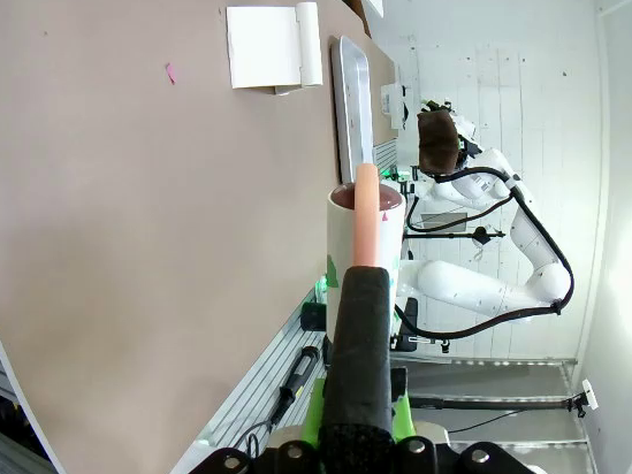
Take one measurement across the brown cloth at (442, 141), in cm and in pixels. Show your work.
Physical size ~ 9.8 cm
Edges: (419, 142), (459, 141)
Size in pixels = sqrt((459 - 419)**2 + (142 - 141)**2) = 40 px
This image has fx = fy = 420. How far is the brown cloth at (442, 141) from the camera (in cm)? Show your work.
Distance from the camera = focal length * physical size / size in pixels = 420 * 9.8 / 40 = 102.9 cm
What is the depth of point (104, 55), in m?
0.26
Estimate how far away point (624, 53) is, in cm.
244.9
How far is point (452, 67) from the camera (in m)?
3.46
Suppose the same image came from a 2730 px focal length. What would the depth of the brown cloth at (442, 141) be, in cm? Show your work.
Distance from the camera = focal length * physical size / size in pixels = 2730 * 9.8 / 40 = 668.9 cm
